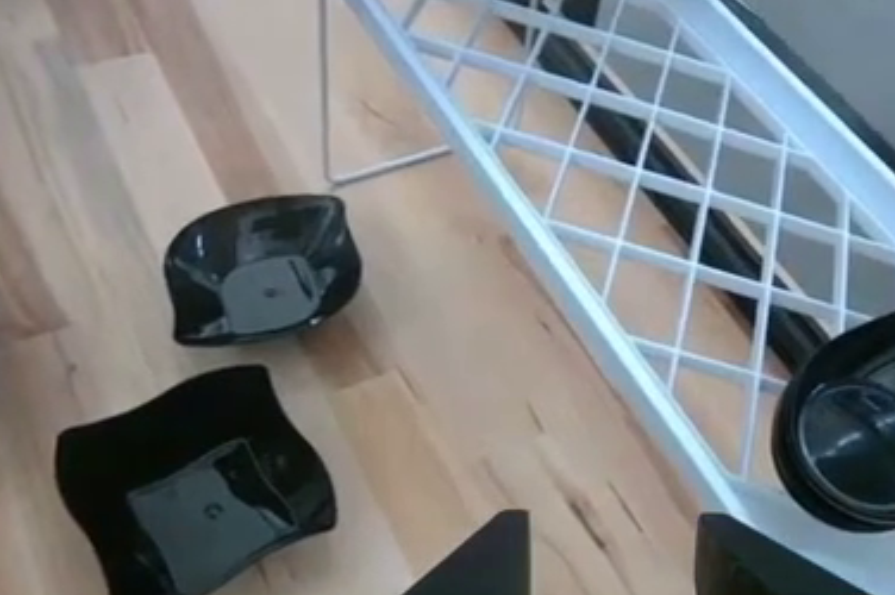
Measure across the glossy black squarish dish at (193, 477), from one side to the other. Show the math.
Physical span ~ 7.9 cm
Opposite edges: (156, 398), (235, 574)
Span in the image = sqrt((235 - 156)**2 + (574 - 398)**2) = 193 px
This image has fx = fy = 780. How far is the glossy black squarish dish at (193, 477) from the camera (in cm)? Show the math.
Depth = focal length * physical span / span in the image = 780 * 7.9 / 193 = 31.9 cm
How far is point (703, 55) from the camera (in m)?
0.311
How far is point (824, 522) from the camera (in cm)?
19.8
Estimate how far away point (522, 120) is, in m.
0.490
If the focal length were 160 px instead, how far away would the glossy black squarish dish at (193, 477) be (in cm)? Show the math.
Depth = focal length * physical span / span in the image = 160 * 7.9 / 193 = 6.5 cm
